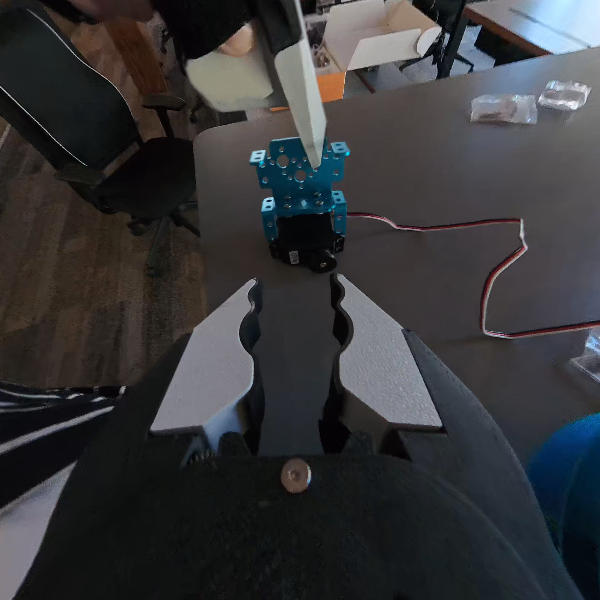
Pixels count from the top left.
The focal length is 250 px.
### What distance is the black servo motor at (305, 240) from the camera at?
17.3 cm

### Say how far point (477, 382) is from the black servo motor at (305, 240).
13.6 cm

### From the camera's point of view, is point (424, 414) more than 3 cm away? Yes or no?
Yes

### So how far away from us is point (505, 328) in this picture?
16.1 cm

